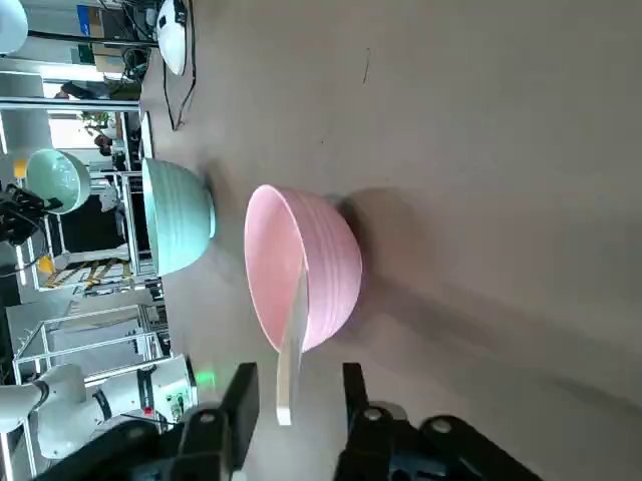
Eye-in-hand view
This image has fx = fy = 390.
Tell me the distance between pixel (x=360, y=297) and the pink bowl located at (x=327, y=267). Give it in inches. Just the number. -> 2.5
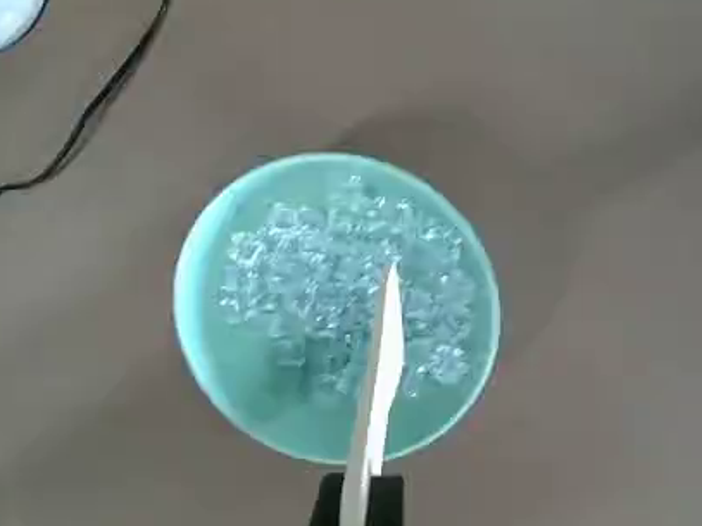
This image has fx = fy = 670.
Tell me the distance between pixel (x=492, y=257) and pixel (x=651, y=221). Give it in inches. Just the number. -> 4.4
